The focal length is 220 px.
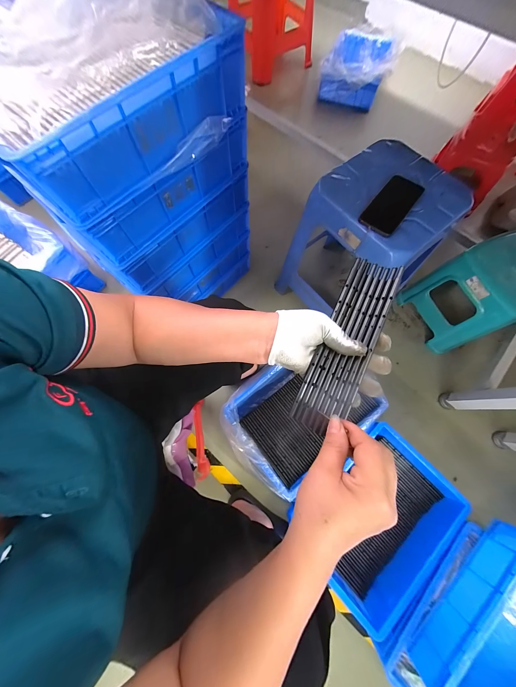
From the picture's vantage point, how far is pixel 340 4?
1195mm

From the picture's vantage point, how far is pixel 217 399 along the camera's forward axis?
0.783 metres

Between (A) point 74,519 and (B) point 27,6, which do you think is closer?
(A) point 74,519

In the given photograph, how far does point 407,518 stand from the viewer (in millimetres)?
669

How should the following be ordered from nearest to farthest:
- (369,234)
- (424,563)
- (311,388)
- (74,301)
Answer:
(74,301), (311,388), (369,234), (424,563)

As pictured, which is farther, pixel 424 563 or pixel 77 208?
pixel 424 563

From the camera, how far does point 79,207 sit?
1.140 feet

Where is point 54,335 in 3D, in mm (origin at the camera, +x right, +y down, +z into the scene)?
(-174, -7, 191)

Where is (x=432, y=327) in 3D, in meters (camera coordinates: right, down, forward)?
(0.615, -0.055, 0.784)

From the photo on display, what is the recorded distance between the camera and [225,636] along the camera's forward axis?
0.209 metres

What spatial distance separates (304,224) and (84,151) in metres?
0.476

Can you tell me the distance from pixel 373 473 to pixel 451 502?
0.735m

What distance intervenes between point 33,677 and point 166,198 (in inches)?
22.83

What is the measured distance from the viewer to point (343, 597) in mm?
558

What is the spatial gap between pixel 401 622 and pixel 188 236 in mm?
1074

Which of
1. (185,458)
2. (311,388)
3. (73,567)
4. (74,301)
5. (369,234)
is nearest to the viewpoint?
(73,567)

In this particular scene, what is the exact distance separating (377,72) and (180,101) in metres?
1.274

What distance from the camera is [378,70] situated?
1.020m

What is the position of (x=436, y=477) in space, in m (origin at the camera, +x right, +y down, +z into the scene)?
(0.524, 0.391, 0.653)

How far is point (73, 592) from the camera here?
0.509ft

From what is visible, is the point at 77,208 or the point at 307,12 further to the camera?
the point at 307,12

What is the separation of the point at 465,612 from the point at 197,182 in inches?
43.68

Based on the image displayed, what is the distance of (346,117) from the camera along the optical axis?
1.190 metres
